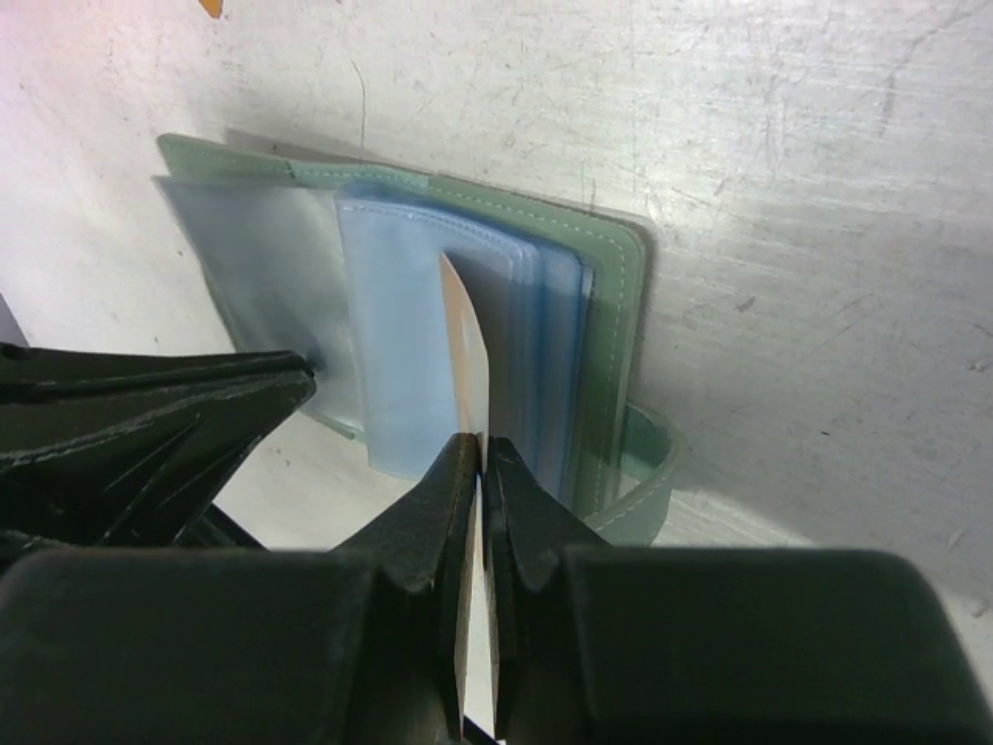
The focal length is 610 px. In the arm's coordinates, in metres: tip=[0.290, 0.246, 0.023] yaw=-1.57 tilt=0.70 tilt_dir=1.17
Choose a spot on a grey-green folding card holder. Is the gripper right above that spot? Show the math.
Grey-green folding card holder: pixel (618, 438)
Where the gripper would land: (518, 415)
Error right in the picture: about 0.026 m
Error up in the picture: about 0.004 m
Picture right, in the arm's axes = (cos(yaw), sin(yaw)) = (cos(-1.57), sin(-1.57)) = (0.001, -1.000)
Picture up, in the arm's axes = (-sin(yaw), cos(yaw)) = (1.000, 0.001)
Move = error right * picture right + error up * picture up = 0.026 * (0.001, -1.000) + 0.004 * (1.000, 0.001) = (0.004, -0.026) m
Goal = tip + move = (0.290, 0.246) + (0.004, -0.026) = (0.294, 0.220) m
Length of the move = sqrt(0.004^2 + (-0.026)^2) = 0.026 m
Lined up (within 0.02 m)? 0.026 >= 0.02, so no
